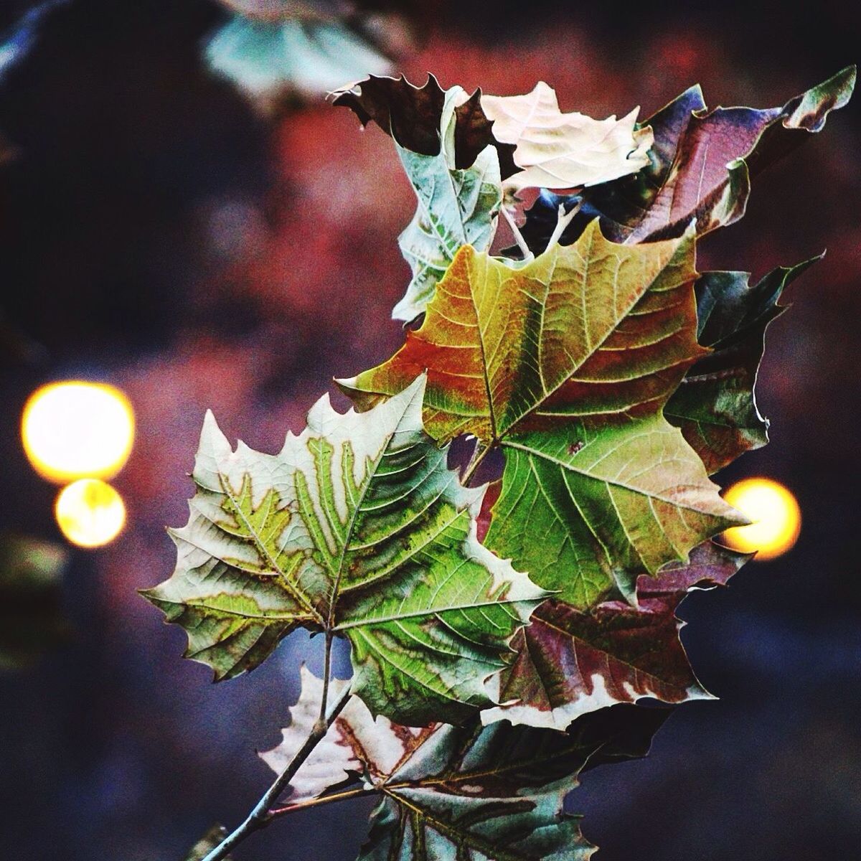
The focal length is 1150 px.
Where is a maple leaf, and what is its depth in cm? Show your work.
Position in the image: (570, 405)
Endpoints: (501, 260), (632, 598)
Span in pixels = sqrt((632 - 501)^2 + (598 - 260)^2) = 362 px
Actual span: about 12.9 cm
Distance from the camera = focal length * actual span / span in pixels = 1150 * 12.9 / 362 = 41.0 cm
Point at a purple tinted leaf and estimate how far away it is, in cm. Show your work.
Position in the image: (692, 167)
Endpoints: (529, 247), (852, 87)
Span in pixels = sqrt((852 - 529)^2 + (247 - 87)^2) = 360 px
Actual span: about 14.6 cm
Distance from the camera = focal length * actual span / span in pixels = 1150 * 14.6 / 360 = 46.6 cm
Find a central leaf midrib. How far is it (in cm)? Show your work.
Position in the image: (354, 515)
Endpoints: (326, 627), (410, 400)
Span in pixels = sqrt((410 - 326)^2 + (627 - 400)^2) = 242 px
Actual span: about 8.7 cm
Distance from the camera = focal length * actual span / span in pixels = 1150 * 8.7 / 242 = 41.3 cm
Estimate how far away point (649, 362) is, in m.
0.40
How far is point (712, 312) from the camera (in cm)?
44.5
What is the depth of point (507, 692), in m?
0.44
